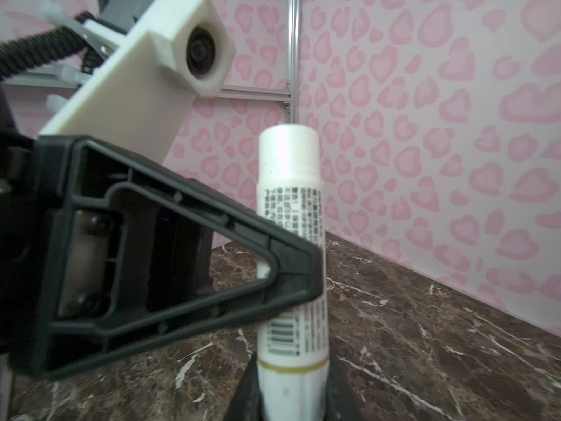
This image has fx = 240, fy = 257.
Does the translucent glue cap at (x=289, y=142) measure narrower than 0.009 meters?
no
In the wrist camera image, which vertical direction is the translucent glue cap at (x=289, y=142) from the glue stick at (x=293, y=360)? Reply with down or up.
up
